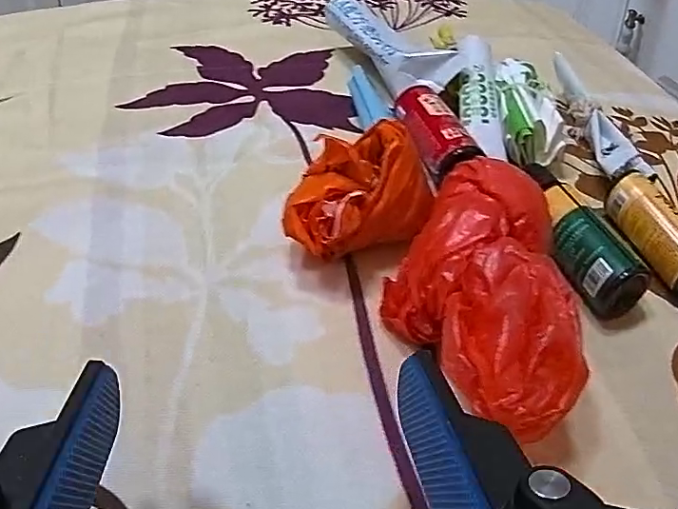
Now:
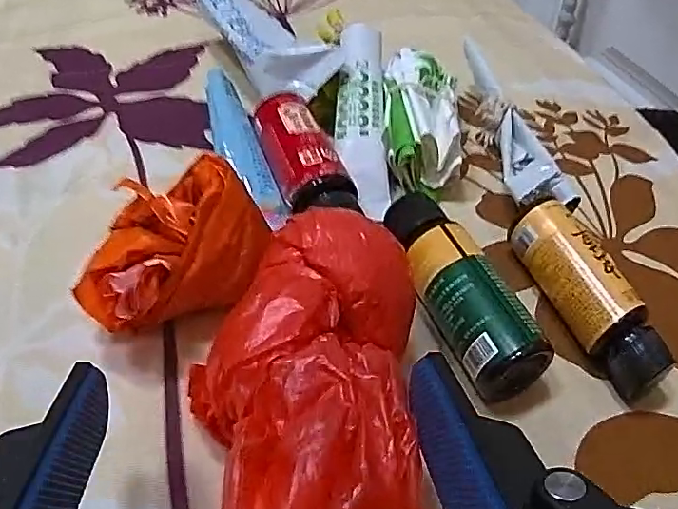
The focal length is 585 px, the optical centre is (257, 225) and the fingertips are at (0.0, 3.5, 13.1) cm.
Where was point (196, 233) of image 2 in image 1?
[383, 176]
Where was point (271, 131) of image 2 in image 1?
[414, 114]
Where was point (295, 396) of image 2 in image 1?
[494, 273]
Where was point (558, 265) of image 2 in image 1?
[646, 220]
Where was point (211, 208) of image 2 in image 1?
[395, 157]
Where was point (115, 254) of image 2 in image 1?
[314, 192]
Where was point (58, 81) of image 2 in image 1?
[205, 73]
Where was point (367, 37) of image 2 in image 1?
[480, 47]
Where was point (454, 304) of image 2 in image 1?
[575, 240]
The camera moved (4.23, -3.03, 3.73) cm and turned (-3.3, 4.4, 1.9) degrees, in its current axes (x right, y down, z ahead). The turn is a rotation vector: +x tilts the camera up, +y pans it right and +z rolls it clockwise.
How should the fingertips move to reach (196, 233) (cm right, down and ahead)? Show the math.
Match in image 1: (383, 176)
Lens distortion: small
With the camera's turn undone = (383, 176) rotated by (3.3, -4.4, -1.9) degrees = (335, 139)
Disparity in x = 335 − 196 = 139 px
Pixels from centre = 335 − 257 = 78 px
Depth = (focal length × move right − pixels from centre × move ahead) ÷ disparity = (585 × 4.23 − 78 × 3.73) ÷ 139 = (2474.55 − 290.94) ÷ 139 = 2183.61 ÷ 139 = 15.7 cm
Right of the camera = (x − centre x) × depth ÷ focal length = (196 − 257) × 15.7 ÷ 585 = -1.6 cm
Down from the camera = (y − centre y) × depth ÷ focal length = (233 − 225) × 15.7 ÷ 585 = 0.2 cm
From the fingertips = (right, down, depth) − fingertips = (-1.6, 0.2, 15.7) − (0.0, 3.5, 13.1) = (-1.6, -3.3, 2.6) cm
Between the fingers? no
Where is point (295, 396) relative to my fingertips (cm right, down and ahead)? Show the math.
Match in image 1: (494, 273)
Lens distortion: noticeable, but triangulation still works here
With the camera's turn undone = (494, 273) rotated by (3.3, -4.4, -1.9) degrees = (443, 231)
Disparity in y = 231 − 396 = -165 px
Pixels from centre = 231 − 225 = 6 px
Depth = (focal length × move down − pixels from centre × move ahead) ÷ disparity = (585 × (-3.03) − 6 × 3.73) ÷ (-165) = (-1772.55 − 22.38) ÷ (-165) = -1794.93 ÷ (-165) = 10.9 cm
Right of the camera = (x − centre x) × depth ÷ focal length = (295 − 257) × 10.9 ÷ 585 = 0.7 cm
Down from the camera = (y − centre y) × depth ÷ focal length = (396 − 225) × 10.9 ÷ 585 = 3.2 cm
From the fingertips = (right, down, depth) − fingertips = (0.7, 3.2, 10.9) − (0.0, 3.5, 13.1) = (0.7, -0.3, -2.2) cm
Between the fingers? yes
